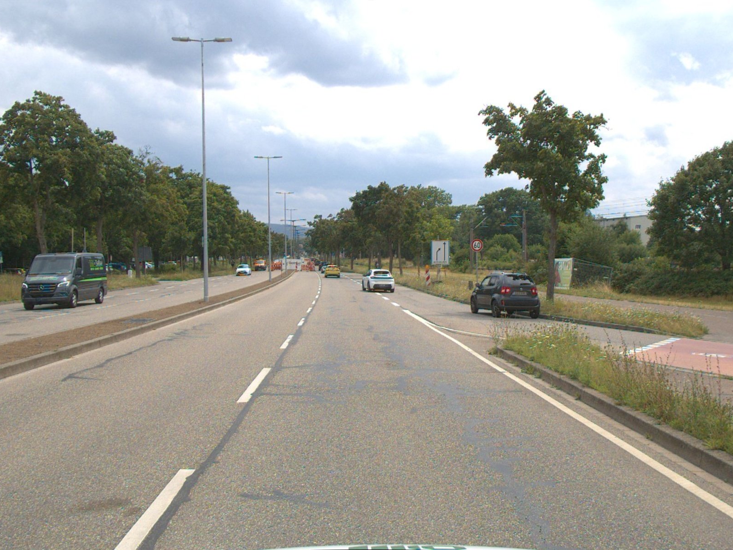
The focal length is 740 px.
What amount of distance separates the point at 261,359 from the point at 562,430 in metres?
6.46

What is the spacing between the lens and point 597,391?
349 inches

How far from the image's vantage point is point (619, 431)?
7244mm

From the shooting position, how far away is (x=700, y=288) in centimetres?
5711

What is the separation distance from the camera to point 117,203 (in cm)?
5791

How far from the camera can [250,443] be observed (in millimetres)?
6543

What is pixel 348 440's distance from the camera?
21.7ft

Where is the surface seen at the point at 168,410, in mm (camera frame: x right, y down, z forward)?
(-2141, 1394, 8010)

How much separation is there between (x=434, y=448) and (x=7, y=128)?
157 ft

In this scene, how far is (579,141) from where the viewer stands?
28.7 meters

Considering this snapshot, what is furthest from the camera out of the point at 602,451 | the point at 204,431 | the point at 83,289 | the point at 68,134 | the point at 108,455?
the point at 68,134

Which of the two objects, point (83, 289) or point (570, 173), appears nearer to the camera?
point (570, 173)

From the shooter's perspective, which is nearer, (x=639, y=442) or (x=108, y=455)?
(x=108, y=455)

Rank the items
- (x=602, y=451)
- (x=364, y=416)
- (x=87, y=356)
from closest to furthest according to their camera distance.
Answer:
(x=602, y=451) < (x=364, y=416) < (x=87, y=356)

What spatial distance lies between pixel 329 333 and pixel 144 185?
4435cm

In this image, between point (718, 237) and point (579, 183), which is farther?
point (718, 237)

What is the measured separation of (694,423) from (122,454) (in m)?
5.02

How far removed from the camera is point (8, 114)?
46.2 meters

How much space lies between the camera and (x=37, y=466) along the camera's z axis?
5668 mm

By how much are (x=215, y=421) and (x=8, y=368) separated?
4.38 metres

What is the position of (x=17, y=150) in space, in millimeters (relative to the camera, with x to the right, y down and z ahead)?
(-21043, -7172, 44595)

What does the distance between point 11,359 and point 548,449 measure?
832 centimetres

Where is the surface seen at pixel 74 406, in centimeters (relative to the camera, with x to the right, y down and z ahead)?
(-323, 139, 821)
